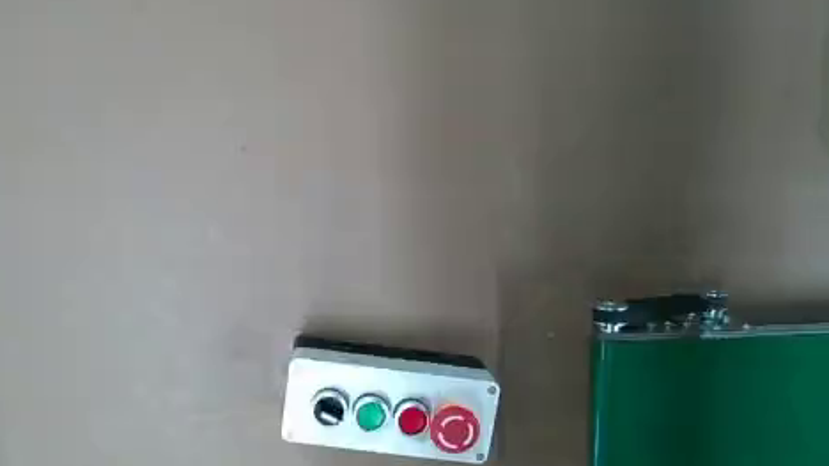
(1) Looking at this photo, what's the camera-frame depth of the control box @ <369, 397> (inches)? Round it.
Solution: Maybe 21 in.
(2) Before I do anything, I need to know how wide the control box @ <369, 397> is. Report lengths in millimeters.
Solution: That'd be about 85 mm.
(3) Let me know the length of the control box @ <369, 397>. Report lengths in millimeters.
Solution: 168 mm end to end.
